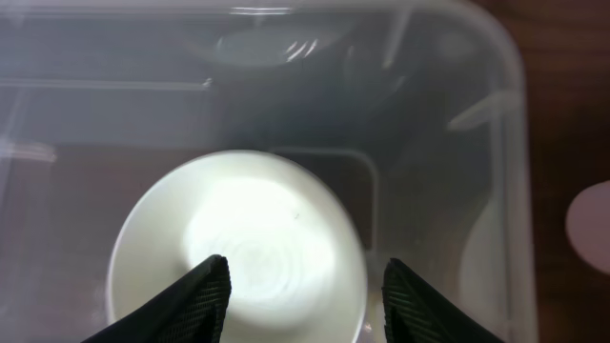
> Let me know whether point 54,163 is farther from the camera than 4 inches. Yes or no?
yes
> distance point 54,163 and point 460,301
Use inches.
11.8
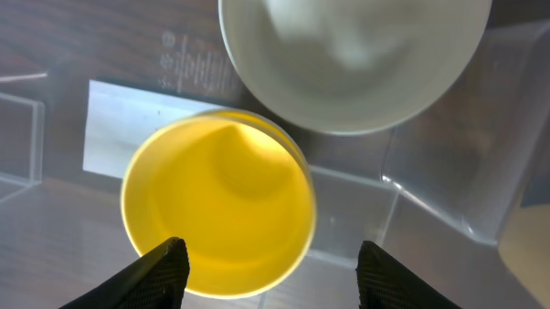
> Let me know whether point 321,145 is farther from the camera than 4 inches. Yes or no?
yes
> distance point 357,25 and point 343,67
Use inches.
1.0
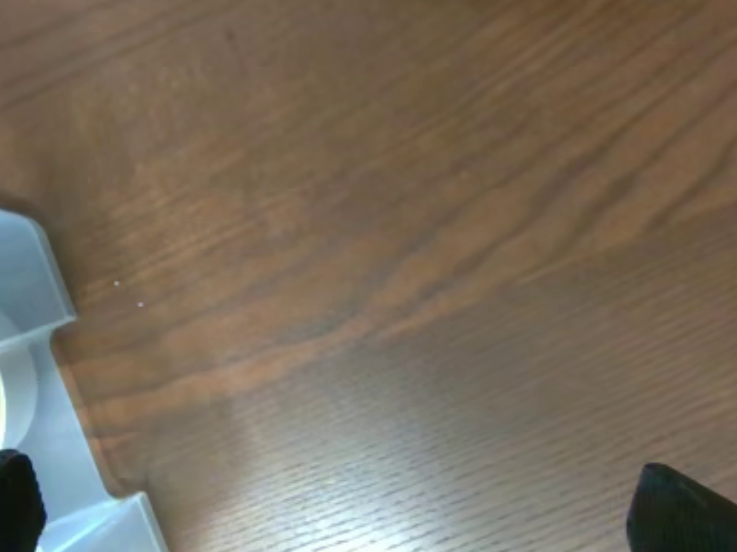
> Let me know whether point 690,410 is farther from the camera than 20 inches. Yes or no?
no
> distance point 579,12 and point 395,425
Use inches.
8.7
